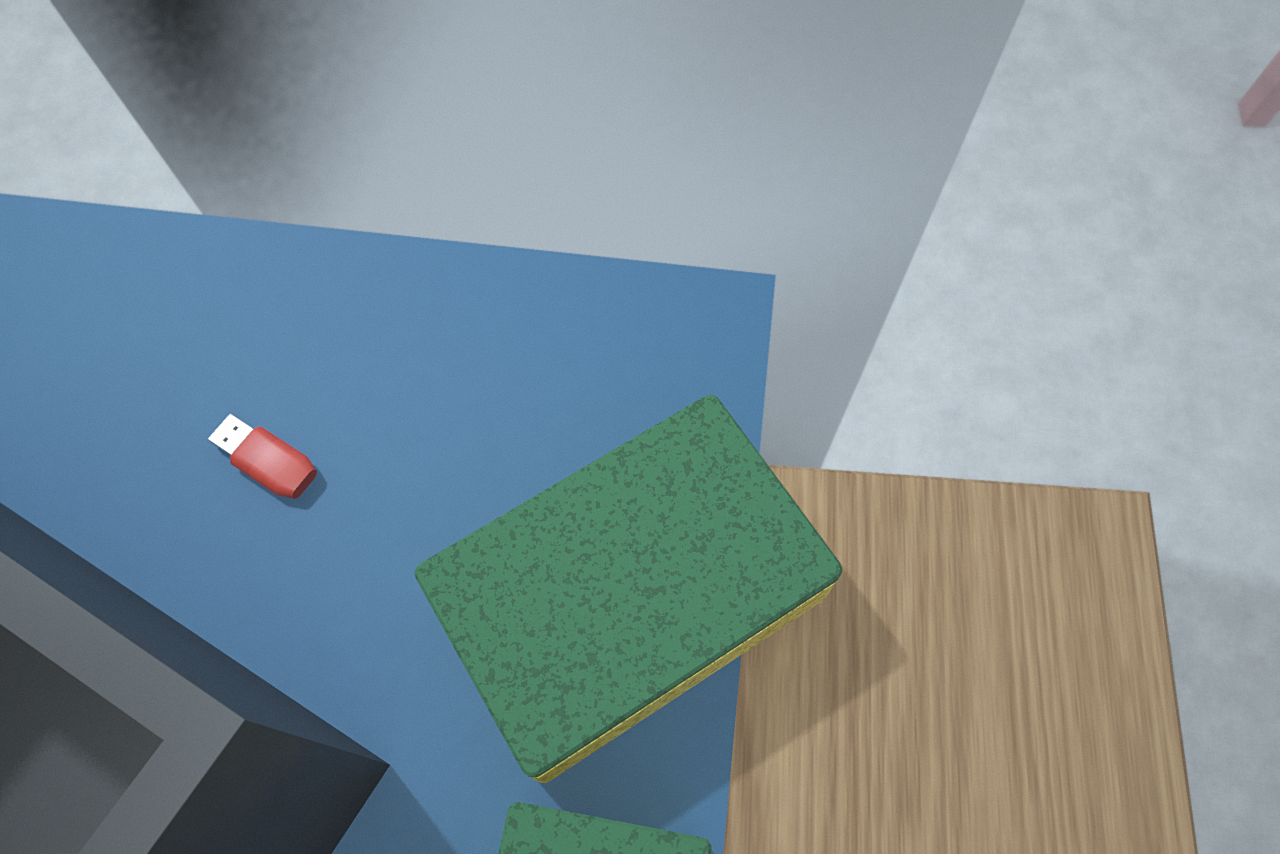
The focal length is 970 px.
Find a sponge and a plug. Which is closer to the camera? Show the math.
Sponge: pixel (626, 585), depth ≈ 29.8 cm
Plug: pixel (264, 457), depth ≈ 34.4 cm
Compare the depths: 29.8 < 34.4
Closer: sponge
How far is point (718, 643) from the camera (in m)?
0.29
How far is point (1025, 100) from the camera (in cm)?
156.4
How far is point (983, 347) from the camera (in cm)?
138.7
